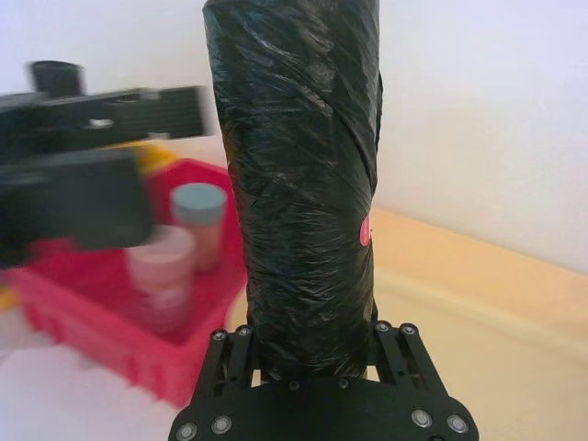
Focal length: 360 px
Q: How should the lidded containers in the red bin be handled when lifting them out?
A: Grip each one gently around its body and keep it upright, rather than lifting it by the lid.
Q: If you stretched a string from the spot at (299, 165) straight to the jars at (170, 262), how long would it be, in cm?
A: 20.1 cm
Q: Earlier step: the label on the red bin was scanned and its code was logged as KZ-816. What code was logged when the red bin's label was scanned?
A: The code logged for the red bin was KZ-816.
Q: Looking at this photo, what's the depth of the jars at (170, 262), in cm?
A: 27.1 cm
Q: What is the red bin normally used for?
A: Holding and storing small items.
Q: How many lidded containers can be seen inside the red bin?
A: Two containers.
